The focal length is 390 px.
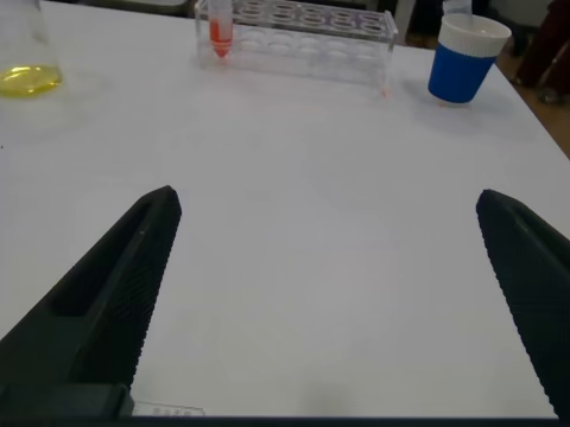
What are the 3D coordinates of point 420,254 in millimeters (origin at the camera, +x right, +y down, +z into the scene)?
(107, 32, 297)

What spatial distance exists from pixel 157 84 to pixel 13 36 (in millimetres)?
139

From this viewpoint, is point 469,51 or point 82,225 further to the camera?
point 469,51

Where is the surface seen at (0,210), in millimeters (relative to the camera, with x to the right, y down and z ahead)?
(-215, -2, 298)

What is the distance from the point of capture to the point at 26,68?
1.327ft

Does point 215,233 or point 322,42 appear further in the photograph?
point 322,42

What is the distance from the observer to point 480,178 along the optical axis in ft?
1.230

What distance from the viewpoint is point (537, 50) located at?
82.36 inches

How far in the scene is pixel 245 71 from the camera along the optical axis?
0.504 m

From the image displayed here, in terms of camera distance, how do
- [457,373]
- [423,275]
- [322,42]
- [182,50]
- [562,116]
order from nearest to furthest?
[457,373] < [423,275] < [322,42] < [182,50] < [562,116]

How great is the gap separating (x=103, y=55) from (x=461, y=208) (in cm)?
46.9

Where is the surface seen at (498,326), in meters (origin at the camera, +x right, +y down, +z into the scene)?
(0.146, 0.077, 0.255)

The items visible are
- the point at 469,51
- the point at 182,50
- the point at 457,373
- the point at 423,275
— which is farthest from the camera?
the point at 182,50

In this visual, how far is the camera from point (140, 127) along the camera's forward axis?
1.290 ft

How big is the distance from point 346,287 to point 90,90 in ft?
1.189

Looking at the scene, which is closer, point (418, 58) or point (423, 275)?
point (423, 275)

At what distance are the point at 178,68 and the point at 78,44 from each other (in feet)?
0.490

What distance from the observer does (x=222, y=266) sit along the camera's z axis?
0.276 m

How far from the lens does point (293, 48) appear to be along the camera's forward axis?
504 mm

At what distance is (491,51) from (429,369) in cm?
36.1

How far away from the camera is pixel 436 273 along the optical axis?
285 mm

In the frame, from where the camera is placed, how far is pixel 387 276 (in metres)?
0.280

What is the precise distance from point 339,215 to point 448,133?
0.662ft
